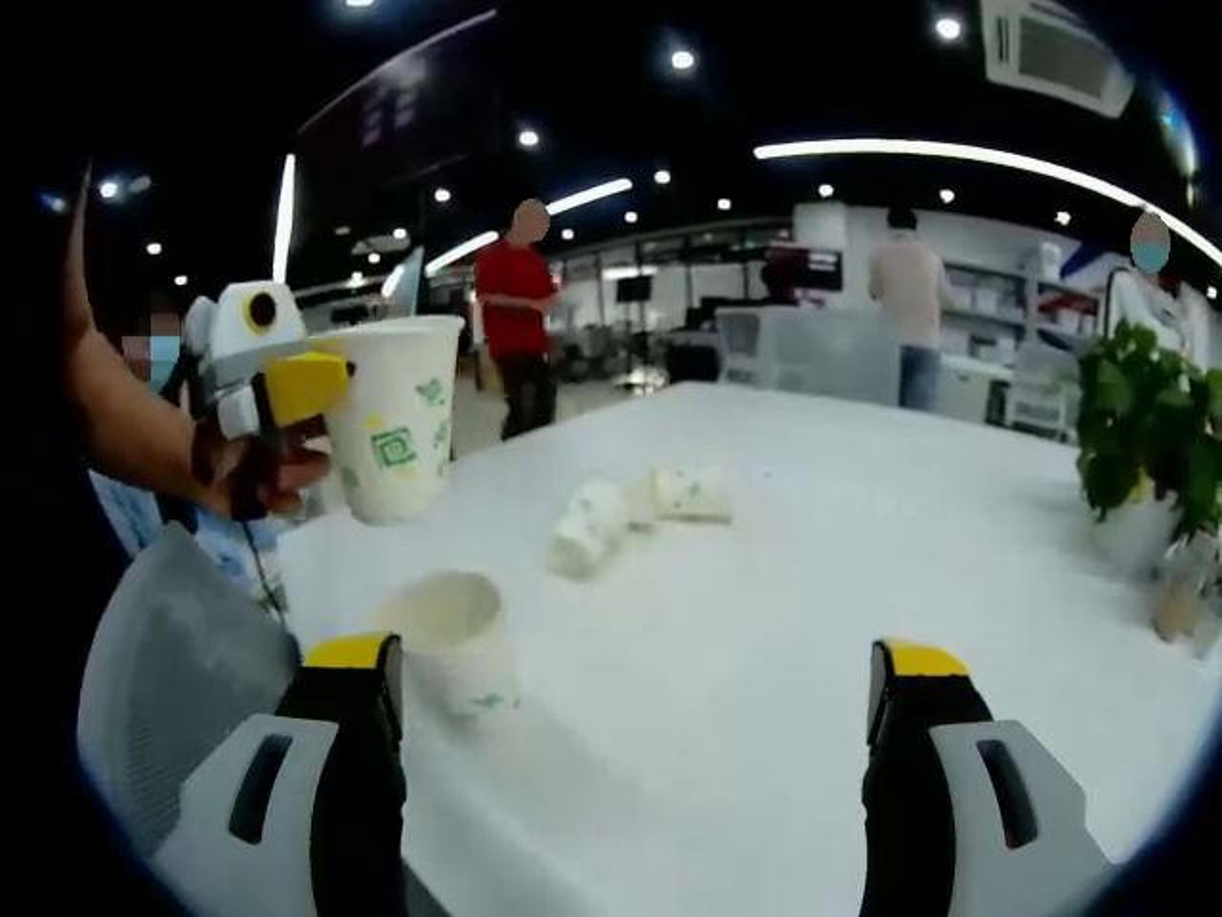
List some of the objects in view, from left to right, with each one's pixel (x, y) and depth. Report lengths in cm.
black monitor: [631, 289]; 476.6 cm
gray chair: [739, 329]; 224.6 cm
black monitor: [787, 270]; 261.4 cm

